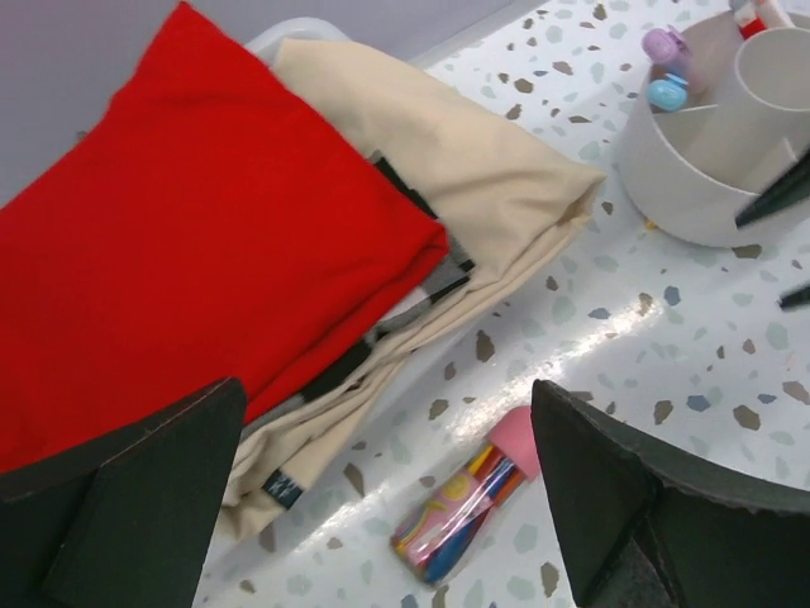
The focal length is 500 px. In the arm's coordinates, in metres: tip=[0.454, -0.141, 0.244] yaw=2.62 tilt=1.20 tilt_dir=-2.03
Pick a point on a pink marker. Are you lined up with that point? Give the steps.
Pink marker: at (665, 47)
Where the gripper would land if lowered straight down: (444, 447)
Offset right in the image: about 0.144 m
Offset up in the image: about 0.217 m
Image right, in the arm's axes = (cos(yaw), sin(yaw)) = (cos(2.62), sin(2.62)) = (-0.867, 0.498)
Image up, in the arm's axes = (-sin(yaw), cos(yaw)) = (-0.498, -0.867)
Move = offset right * image right + offset up * image up = 0.144 * (-0.867, 0.498) + 0.217 * (-0.498, -0.867) = (-0.233, -0.116) m
New position = tip + move = (0.454, -0.141) + (-0.233, -0.116) = (0.221, -0.257) m
Distance to move = sqrt((-0.233)^2 + (-0.116)^2) = 0.260 m
Lined up (within 0.02 m)? 0.260 >= 0.02, so no
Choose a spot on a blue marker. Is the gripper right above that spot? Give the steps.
Blue marker: at (667, 91)
Where the gripper would land if lowered straight down: (444, 447)
Offset right in the image: about 0.148 m
Offset up in the image: about 0.198 m
Image right, in the arm's axes = (cos(yaw), sin(yaw)) = (cos(2.62), sin(2.62)) = (-0.867, 0.498)
Image up, in the arm's axes = (-sin(yaw), cos(yaw)) = (-0.498, -0.867)
Move = offset right * image right + offset up * image up = 0.148 * (-0.867, 0.498) + 0.198 * (-0.498, -0.867) = (-0.227, -0.098) m
New position = tip + move = (0.454, -0.141) + (-0.227, -0.098) = (0.227, -0.239) m
Distance to move = sqrt((-0.227)^2 + (-0.098)^2) = 0.247 m
Lined up (within 0.02 m)? 0.247 >= 0.02, so no
